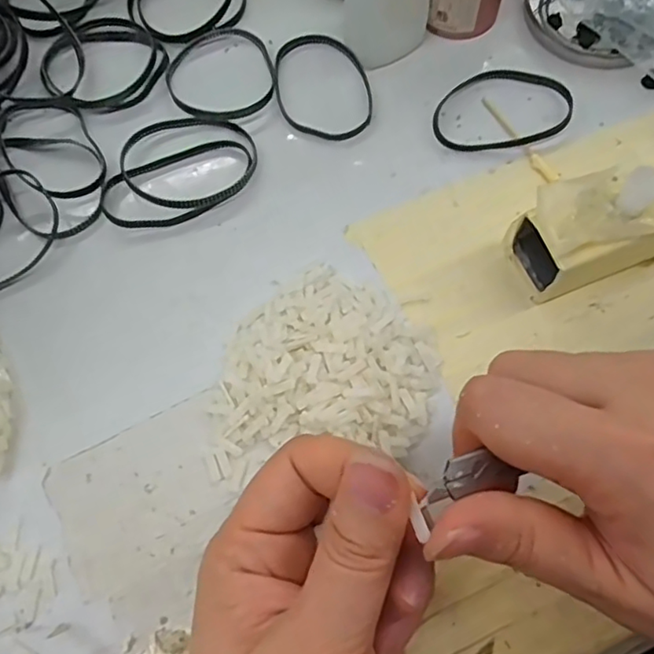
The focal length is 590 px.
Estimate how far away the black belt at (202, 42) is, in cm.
30.7
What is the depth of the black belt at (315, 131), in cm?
30.3
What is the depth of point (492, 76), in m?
0.292
